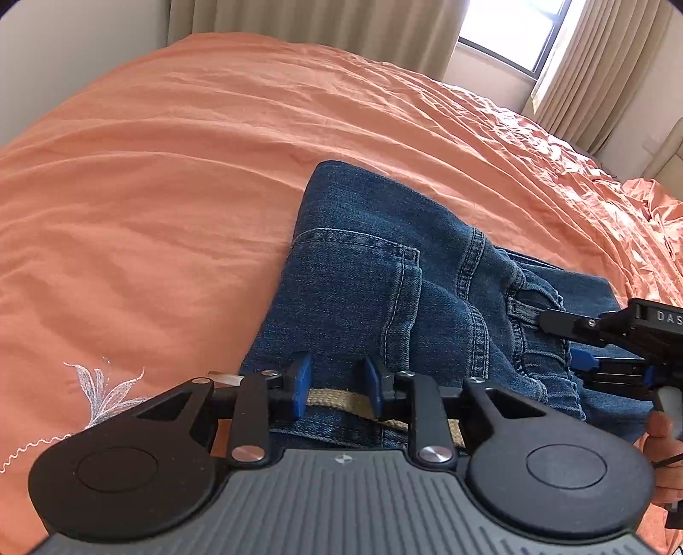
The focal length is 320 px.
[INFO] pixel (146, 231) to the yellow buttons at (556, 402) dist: yellow buttons not found
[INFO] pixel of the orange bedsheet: (170, 170)
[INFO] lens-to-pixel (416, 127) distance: 16.9 inches
